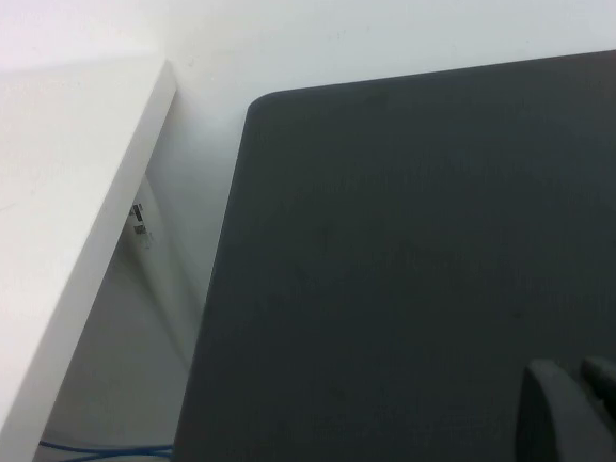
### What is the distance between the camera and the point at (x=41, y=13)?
62.5 centimetres.

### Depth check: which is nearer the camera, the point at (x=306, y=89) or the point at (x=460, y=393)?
The point at (x=460, y=393).

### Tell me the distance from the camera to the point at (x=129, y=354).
86.5 centimetres.

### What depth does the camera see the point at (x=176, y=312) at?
80.6 centimetres.

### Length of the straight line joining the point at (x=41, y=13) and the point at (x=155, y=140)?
16.6 centimetres.

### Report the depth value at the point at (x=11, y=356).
38.8 centimetres.

